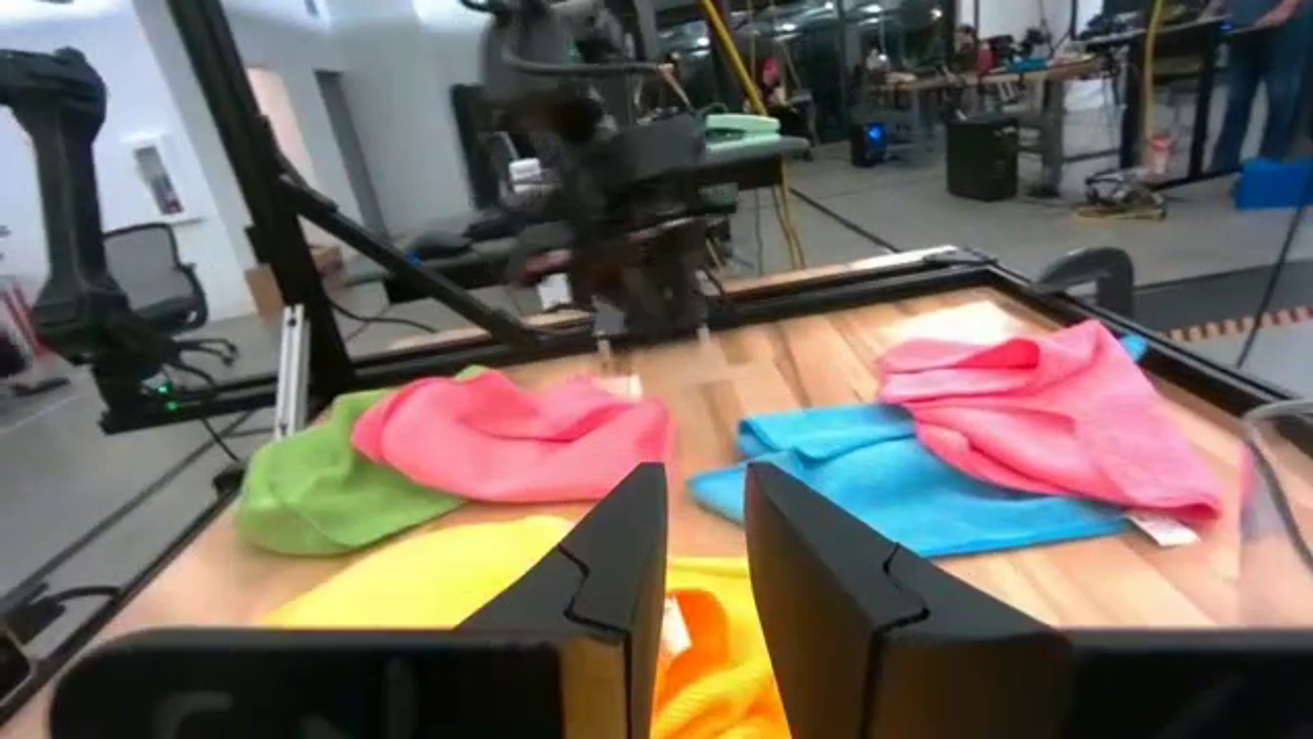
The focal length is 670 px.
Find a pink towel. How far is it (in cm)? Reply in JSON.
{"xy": [495, 442], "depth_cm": 49.5}
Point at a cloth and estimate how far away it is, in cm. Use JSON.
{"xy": [846, 448], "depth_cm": 41.3}
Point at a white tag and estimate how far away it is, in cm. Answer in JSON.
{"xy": [1170, 532], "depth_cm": 33.3}
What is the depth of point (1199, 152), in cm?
359.8
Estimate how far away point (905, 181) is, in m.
5.267
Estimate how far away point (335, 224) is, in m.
0.687
